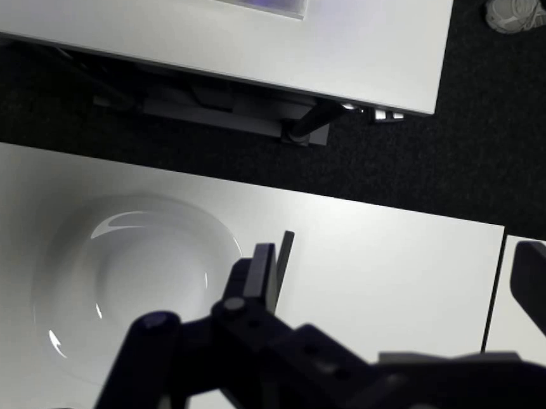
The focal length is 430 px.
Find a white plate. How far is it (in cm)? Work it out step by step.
Location: (141, 254)
Edge pixels: (36, 332), (212, 216)
Size in pixels = √((212 − 36)² + (332 − 216)²) = 211 px
Physical size ≈ 23.4 cm
Depth = focal length × physical size ÷ size in pixels = 430 × 23.4 ÷ 211 = 47.7 cm
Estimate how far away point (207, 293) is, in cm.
50.8
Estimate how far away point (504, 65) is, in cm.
139.6
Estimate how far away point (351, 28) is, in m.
0.514
